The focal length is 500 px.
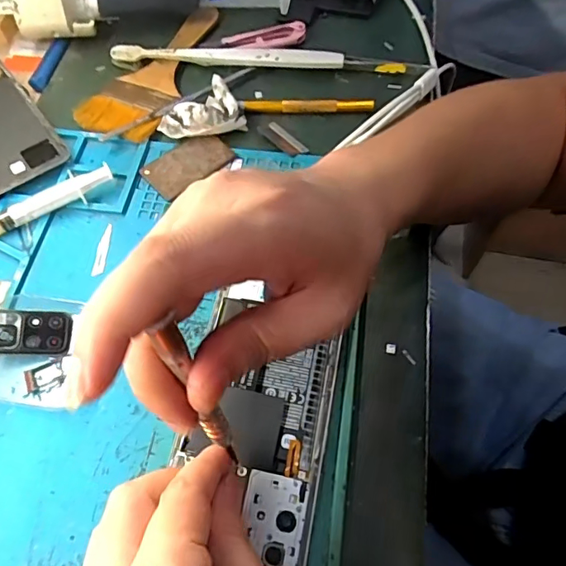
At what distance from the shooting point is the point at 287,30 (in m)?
0.422

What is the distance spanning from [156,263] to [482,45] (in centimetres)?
67.2

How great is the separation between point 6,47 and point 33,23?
5.9cm

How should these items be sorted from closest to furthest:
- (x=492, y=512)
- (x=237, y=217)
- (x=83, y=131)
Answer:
1. (x=237, y=217)
2. (x=83, y=131)
3. (x=492, y=512)

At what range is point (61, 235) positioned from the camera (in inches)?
12.69

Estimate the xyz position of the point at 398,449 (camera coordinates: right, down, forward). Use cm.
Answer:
(5.9, 8.7, 26.0)

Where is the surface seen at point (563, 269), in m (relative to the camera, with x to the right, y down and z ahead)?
(0.645, -0.028, 1.212)

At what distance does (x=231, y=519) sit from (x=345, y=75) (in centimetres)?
33.8

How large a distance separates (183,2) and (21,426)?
1.184 feet

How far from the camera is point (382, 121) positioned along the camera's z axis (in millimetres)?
356

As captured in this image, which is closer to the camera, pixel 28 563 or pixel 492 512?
pixel 28 563

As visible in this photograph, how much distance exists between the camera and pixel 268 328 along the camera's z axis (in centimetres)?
17.5

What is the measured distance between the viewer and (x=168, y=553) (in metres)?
0.152

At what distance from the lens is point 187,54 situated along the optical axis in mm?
400

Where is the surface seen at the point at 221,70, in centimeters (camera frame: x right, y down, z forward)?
(-5.0, -17.0, 40.6)

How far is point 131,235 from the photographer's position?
1.060ft

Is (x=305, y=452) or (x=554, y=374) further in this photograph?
(x=554, y=374)

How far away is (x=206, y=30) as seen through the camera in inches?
17.14

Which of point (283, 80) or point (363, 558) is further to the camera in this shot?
point (283, 80)

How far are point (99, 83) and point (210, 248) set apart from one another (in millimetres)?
326

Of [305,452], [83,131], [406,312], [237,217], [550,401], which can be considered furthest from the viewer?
[550,401]

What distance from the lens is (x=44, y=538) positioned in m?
0.229

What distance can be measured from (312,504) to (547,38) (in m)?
0.637
